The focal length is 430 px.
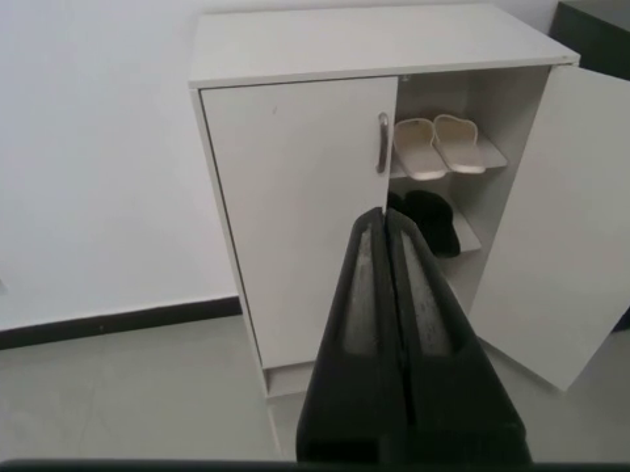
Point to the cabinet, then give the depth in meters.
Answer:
[298, 197], 0.724 meters

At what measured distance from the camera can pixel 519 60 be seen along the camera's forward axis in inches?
24.42

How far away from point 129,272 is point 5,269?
0.281 metres

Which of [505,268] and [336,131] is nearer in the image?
[336,131]

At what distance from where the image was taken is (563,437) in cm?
110.3

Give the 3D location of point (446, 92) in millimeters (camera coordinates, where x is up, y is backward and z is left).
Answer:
(342, -998, -314)

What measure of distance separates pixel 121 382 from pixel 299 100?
1003 mm

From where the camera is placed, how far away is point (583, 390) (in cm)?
118.2

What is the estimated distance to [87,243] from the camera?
43.92 inches

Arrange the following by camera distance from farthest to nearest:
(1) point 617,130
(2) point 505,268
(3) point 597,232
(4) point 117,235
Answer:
(4) point 117,235 → (2) point 505,268 → (3) point 597,232 → (1) point 617,130

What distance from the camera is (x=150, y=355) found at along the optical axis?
1281 mm

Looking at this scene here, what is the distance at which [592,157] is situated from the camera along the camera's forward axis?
68.8 centimetres

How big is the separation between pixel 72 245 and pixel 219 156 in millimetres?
670

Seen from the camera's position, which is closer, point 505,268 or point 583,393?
point 505,268

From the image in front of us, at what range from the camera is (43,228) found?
1.069 meters

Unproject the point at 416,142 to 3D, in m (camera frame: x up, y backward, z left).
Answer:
(0.194, -0.872, -0.211)

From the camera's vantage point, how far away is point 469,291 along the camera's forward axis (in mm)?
1108

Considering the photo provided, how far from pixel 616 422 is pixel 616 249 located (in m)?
0.695
